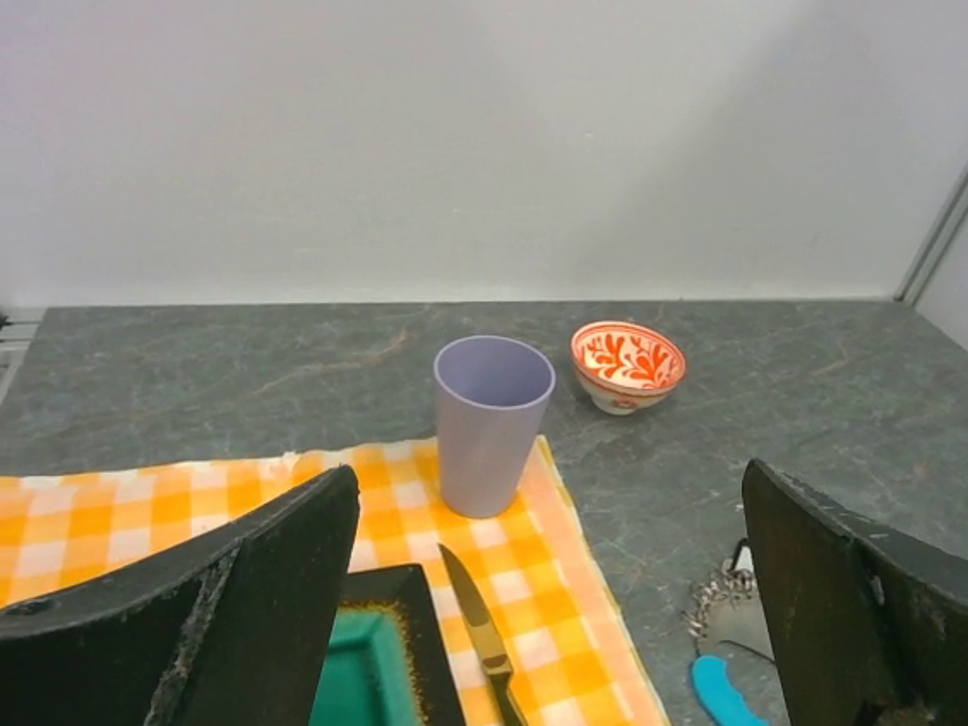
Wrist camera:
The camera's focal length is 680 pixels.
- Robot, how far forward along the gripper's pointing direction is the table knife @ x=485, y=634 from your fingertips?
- 0.085 metres
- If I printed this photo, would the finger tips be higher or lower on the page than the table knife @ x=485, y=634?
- Higher
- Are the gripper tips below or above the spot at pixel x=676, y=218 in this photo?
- Below
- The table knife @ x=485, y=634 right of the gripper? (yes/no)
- No
